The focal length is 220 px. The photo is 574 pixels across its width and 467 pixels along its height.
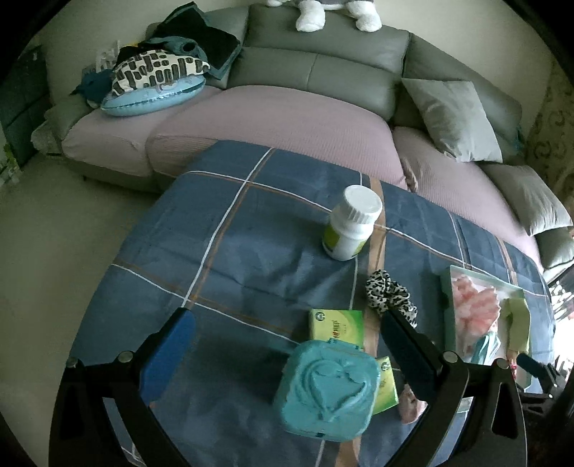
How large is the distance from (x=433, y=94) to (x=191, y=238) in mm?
965

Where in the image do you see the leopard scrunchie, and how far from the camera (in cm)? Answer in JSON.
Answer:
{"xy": [389, 296], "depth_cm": 25.6}

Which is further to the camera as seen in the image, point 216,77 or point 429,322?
point 216,77

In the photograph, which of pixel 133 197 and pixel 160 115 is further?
pixel 133 197

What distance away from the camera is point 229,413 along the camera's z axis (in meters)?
0.177

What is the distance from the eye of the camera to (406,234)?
342mm

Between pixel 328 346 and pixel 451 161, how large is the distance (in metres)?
0.787

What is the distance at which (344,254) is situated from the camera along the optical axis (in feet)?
0.951

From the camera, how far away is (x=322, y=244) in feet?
1.032

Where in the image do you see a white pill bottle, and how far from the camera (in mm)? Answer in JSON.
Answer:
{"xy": [353, 228], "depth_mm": 252}

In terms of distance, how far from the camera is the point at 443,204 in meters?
0.449

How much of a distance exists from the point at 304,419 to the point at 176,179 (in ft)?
1.354

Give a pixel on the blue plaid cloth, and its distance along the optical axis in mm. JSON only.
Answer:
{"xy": [233, 252], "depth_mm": 287}

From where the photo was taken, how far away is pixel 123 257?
0.253 metres

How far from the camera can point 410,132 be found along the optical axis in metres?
0.713

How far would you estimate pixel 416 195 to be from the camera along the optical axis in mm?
424

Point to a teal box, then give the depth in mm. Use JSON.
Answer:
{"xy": [327, 388], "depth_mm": 140}

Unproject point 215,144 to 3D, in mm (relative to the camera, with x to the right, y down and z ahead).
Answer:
(-160, -233, 448)

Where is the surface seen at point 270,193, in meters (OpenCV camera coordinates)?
(-0.025, -0.088, 0.353)

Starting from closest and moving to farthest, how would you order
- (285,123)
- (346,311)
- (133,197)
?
(346,311) → (285,123) → (133,197)

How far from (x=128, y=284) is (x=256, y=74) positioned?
0.995 metres
